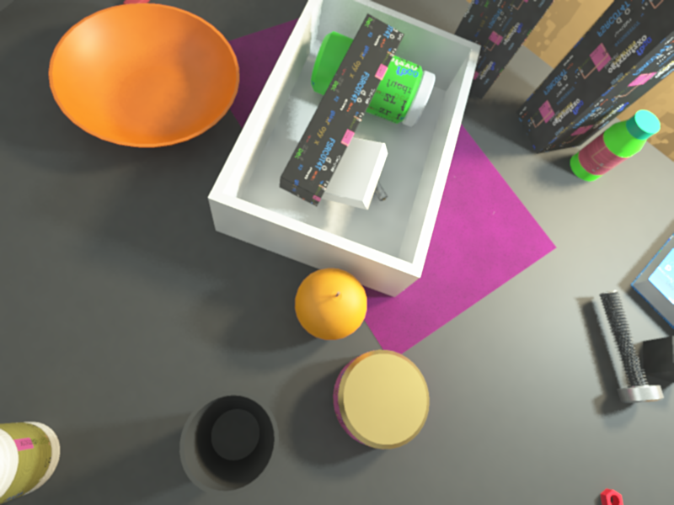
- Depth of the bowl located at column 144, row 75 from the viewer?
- 0.483 meters.
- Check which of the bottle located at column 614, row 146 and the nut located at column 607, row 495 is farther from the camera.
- The bottle.
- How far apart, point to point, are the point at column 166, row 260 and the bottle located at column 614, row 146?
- 0.512 meters.
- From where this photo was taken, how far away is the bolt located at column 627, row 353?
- 0.449 meters.
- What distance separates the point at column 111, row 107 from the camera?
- 0.462 meters.
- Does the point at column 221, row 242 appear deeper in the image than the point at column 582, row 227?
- Nope.
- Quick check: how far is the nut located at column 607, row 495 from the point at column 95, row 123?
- 0.629 meters.
